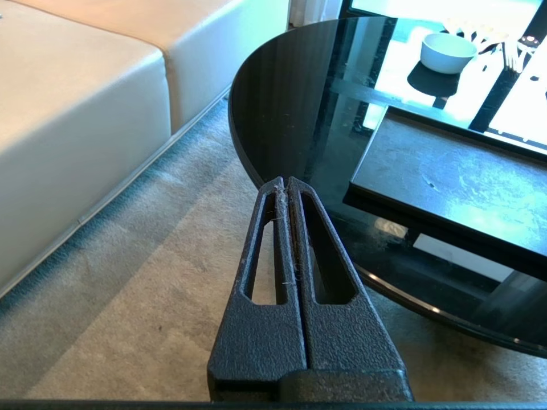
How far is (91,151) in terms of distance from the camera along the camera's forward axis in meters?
0.784

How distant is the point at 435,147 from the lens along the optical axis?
643 millimetres

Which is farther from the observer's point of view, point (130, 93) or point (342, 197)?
point (130, 93)

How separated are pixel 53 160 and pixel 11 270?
0.234m

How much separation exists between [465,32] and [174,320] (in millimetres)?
1066

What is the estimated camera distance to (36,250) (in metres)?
0.742

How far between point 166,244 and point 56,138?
41.4 cm

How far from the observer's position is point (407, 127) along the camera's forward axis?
67.6cm

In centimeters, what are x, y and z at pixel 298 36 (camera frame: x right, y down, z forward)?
(5.9, -41.3, 92.4)

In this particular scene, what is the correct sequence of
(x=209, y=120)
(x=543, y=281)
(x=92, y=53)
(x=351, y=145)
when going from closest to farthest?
(x=543, y=281) < (x=351, y=145) < (x=92, y=53) < (x=209, y=120)

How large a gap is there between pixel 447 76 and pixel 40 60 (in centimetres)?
88.5

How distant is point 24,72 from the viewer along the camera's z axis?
727 millimetres

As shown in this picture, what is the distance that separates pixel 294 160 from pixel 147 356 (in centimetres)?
53.5

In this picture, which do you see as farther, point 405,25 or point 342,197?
point 405,25

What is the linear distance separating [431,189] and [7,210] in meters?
0.708

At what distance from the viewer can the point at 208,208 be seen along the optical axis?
3.615 feet

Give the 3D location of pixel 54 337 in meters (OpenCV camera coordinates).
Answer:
(-0.484, 0.293, 0.790)

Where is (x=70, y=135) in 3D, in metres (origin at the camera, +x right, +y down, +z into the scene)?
(-0.396, -0.135, 0.708)

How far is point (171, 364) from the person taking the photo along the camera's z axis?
779mm

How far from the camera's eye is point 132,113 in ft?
2.867

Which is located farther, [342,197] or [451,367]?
[451,367]

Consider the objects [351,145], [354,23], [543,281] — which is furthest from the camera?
[354,23]

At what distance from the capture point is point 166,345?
808 mm
